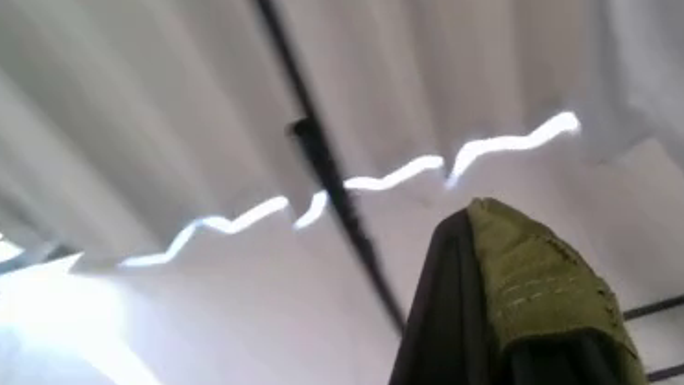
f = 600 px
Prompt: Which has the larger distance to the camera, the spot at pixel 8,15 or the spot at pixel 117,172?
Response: the spot at pixel 117,172

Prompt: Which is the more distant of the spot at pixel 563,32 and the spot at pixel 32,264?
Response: the spot at pixel 32,264

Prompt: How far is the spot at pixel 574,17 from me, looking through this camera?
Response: 1.34 metres

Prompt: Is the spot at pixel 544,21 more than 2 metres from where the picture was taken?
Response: no

